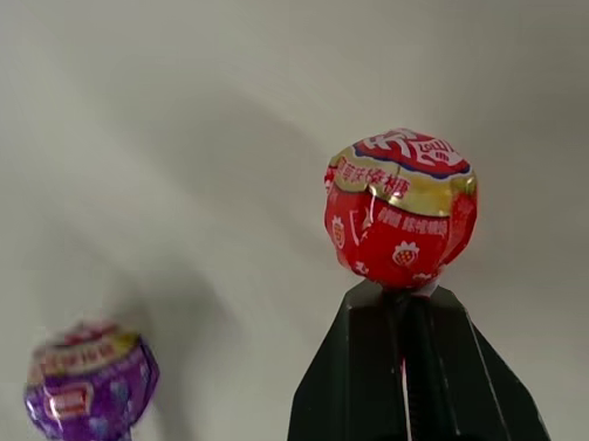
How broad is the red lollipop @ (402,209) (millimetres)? Approximately 27 millimetres.
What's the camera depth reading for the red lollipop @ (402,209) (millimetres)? Approximately 76 millimetres.
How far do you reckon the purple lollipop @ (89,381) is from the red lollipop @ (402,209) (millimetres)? Approximately 99 millimetres.
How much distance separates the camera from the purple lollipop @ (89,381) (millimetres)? Approximately 120 millimetres.
